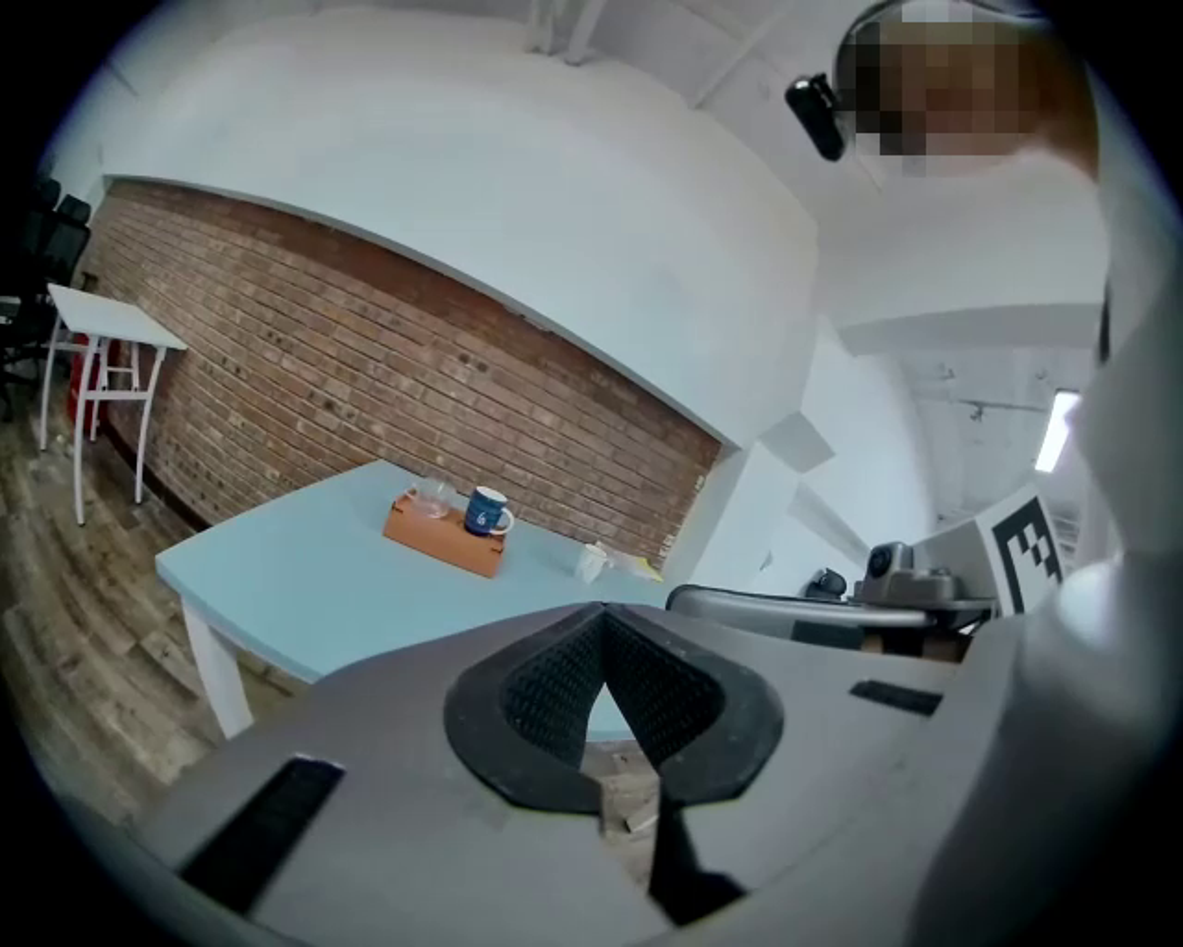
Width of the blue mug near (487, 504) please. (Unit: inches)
4.0 in
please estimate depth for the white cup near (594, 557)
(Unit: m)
0.726 m
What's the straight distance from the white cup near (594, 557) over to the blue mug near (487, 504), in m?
0.329 m
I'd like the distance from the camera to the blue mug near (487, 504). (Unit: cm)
53.7 cm
